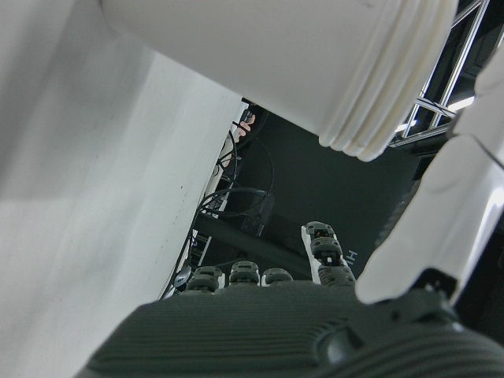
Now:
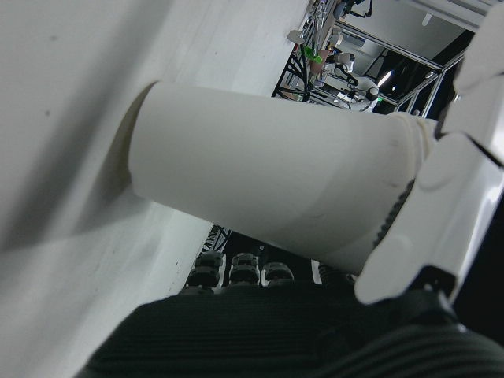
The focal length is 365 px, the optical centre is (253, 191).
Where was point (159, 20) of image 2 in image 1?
out of view
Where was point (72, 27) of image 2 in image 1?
out of view
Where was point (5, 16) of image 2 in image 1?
out of view
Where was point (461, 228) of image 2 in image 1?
moved
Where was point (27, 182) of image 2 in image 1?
out of view
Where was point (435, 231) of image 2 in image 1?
moved
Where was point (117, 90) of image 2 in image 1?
out of view
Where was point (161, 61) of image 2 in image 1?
out of view
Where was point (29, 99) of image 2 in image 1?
out of view
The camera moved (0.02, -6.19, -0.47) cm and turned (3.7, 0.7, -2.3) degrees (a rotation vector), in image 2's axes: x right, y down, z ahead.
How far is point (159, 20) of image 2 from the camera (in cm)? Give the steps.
Match in image 1: out of view, so can't triangulate
Estimated depth ≈ 13.7 cm
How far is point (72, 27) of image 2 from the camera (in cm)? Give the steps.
Match in image 1: out of view, so can't triangulate
Estimated depth ≈ 9.6 cm
